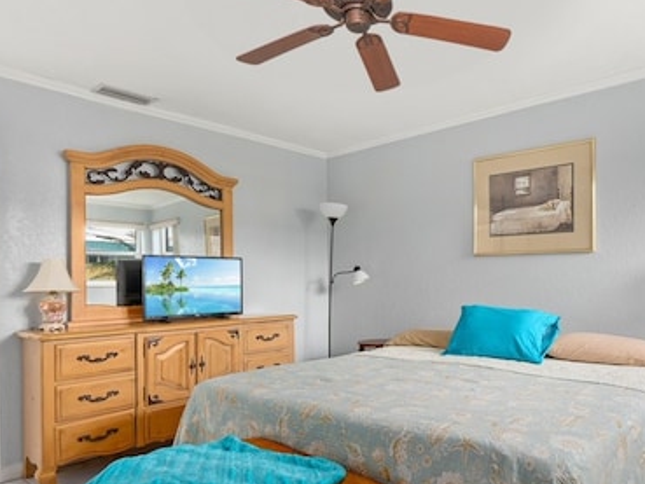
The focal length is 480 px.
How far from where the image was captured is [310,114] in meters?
3.97

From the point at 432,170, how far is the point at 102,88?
245 centimetres

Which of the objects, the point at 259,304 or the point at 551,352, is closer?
the point at 551,352

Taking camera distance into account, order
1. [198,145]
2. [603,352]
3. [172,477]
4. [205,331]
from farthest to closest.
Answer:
[198,145], [205,331], [603,352], [172,477]

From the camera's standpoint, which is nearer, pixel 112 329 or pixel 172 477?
pixel 172 477

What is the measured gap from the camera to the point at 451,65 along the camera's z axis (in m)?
2.96

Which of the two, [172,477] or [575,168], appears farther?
[575,168]

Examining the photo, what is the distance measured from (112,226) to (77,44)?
1.23 meters

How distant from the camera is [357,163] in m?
4.76

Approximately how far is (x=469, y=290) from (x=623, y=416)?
2.14 m

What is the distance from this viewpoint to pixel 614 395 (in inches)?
70.8

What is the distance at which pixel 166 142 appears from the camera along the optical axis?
403cm

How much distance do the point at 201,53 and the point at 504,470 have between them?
8.85 ft

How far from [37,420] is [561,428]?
2.82 metres

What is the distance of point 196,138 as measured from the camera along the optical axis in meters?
4.19

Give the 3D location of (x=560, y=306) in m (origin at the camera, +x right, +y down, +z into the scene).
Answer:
(1.67, 0.45, 3.14)

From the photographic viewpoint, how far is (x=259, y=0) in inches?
94.3

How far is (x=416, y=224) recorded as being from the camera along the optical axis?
4.17 metres

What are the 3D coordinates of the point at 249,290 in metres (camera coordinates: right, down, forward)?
(-0.61, 0.44, 4.38)

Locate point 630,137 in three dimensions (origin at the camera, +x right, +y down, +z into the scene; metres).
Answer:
(1.98, -0.68, 2.87)

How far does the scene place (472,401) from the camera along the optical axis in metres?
1.84

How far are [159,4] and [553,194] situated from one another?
2610mm

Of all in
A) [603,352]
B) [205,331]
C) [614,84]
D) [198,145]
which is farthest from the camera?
[198,145]
